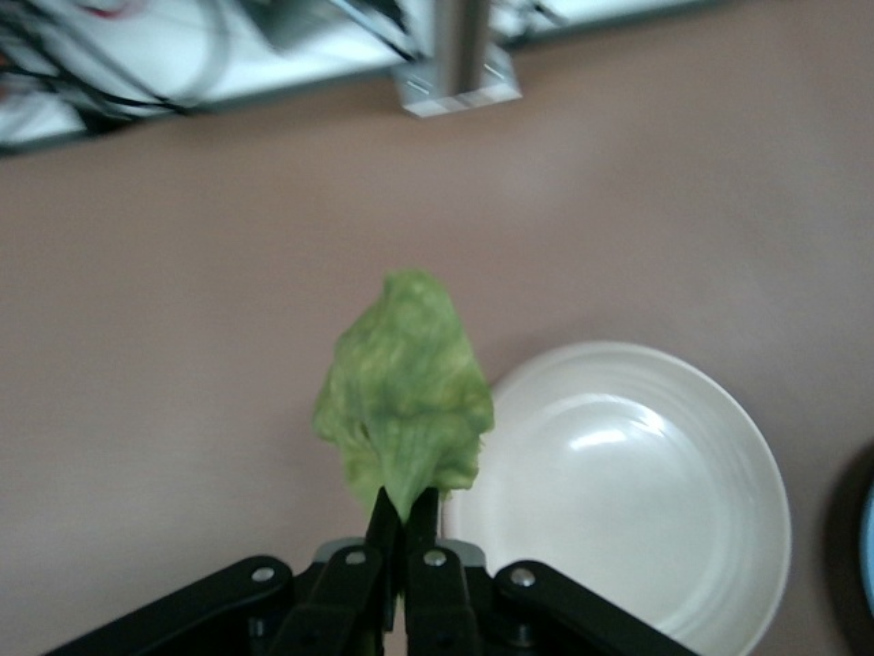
How far should the jaws open to grab the lettuce? Tell me briefly.
51 mm, roughly.
Depth to the bare beige plate, please. Answer in a sentence.
I'd say 322 mm.
